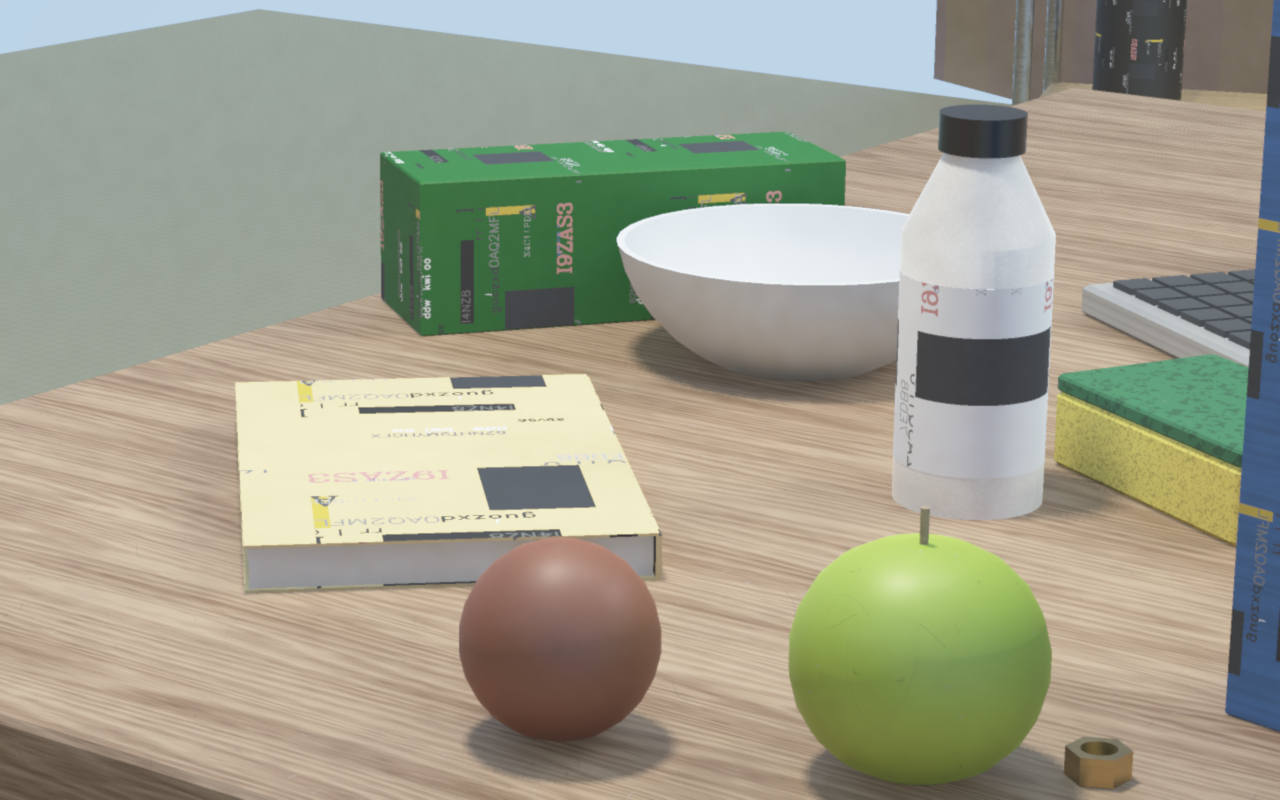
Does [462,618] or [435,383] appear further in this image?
[435,383]

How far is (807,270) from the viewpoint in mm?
1324

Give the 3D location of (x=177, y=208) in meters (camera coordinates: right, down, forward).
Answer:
(-0.771, -0.319, 5.184)

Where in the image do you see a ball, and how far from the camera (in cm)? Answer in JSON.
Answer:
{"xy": [560, 639], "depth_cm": 84.0}

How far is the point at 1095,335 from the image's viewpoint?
51.93 inches

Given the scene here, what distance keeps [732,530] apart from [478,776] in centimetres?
23.1

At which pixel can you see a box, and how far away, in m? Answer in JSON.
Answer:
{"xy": [563, 221], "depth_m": 1.308}

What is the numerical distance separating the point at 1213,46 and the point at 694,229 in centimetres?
456.6

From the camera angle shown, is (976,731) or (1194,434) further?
(1194,434)

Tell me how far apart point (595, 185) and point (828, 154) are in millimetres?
111

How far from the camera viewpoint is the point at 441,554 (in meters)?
0.99

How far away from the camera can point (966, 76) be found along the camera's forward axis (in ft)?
21.01

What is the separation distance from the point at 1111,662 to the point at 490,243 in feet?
1.45

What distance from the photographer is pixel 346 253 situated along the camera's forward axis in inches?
192.15

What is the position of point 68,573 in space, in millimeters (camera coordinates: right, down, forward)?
(-184, 56, 1004)

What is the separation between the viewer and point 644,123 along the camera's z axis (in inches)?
235.27

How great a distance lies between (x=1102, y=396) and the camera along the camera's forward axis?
1102 mm

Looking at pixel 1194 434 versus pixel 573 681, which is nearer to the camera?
pixel 573 681

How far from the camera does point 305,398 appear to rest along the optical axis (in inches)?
45.24
